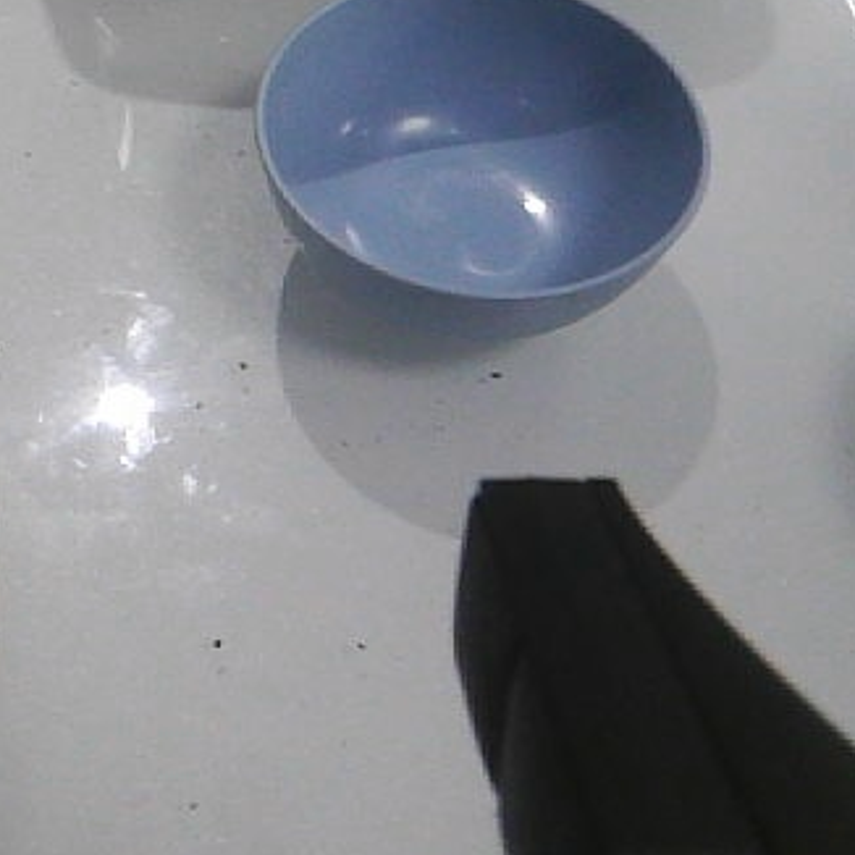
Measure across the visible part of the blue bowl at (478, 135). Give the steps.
Actual span: about 13.4 cm
Edges: (268, 74), (697, 206)
Span in pixels = sqrt((697 - 268)^2 + (206 - 74)^2) = 449 px
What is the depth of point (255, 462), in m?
0.379
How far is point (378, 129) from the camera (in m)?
0.446
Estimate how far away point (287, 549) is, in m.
0.361
